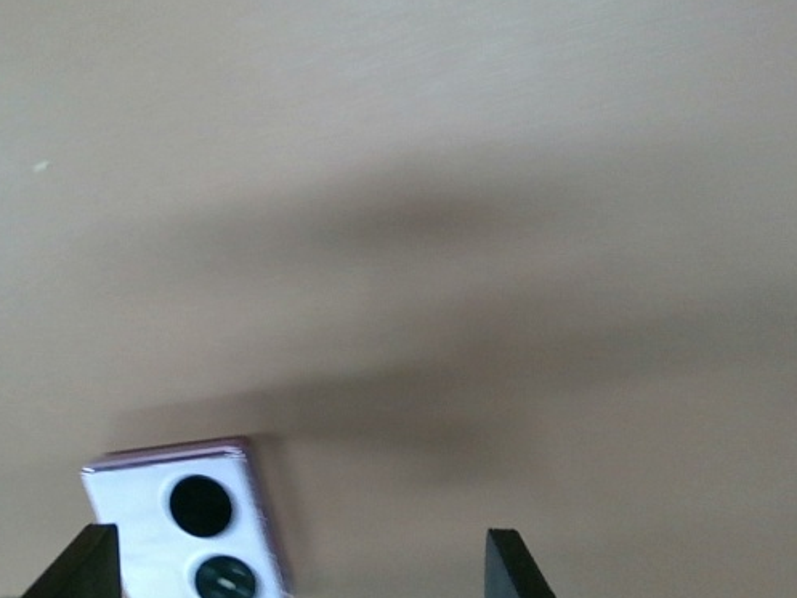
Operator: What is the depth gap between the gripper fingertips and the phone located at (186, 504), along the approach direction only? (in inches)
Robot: About 4.1 in.
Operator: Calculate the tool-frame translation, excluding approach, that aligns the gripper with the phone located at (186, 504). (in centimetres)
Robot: Move the gripper 5.8 cm to the left and 3.3 cm down.
